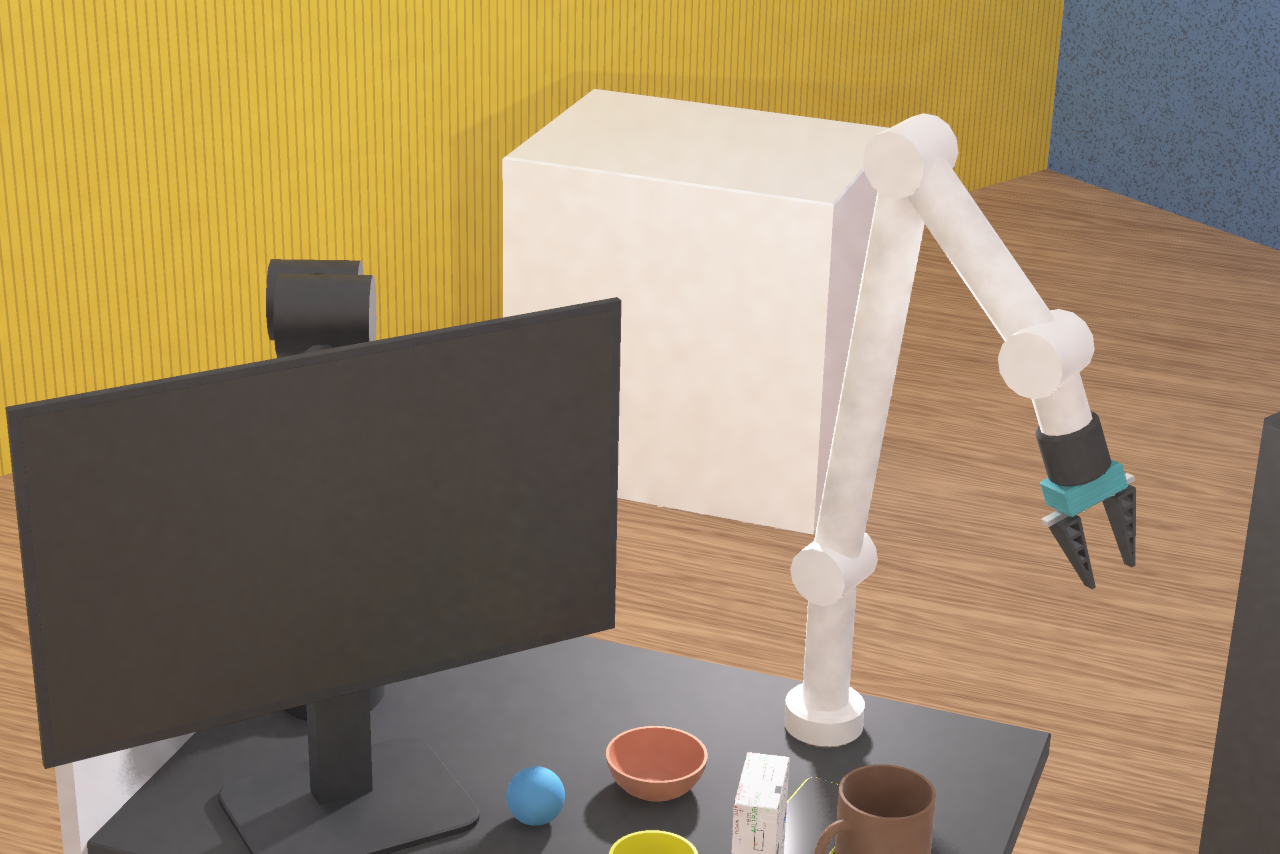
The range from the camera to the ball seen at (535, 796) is 2.23 m.
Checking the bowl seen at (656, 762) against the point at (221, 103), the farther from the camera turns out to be the point at (221, 103).
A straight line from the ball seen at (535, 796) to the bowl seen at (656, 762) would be 0.17 m long.
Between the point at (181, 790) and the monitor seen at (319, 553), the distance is 0.33 m.
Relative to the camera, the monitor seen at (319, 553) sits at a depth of 2.14 m.
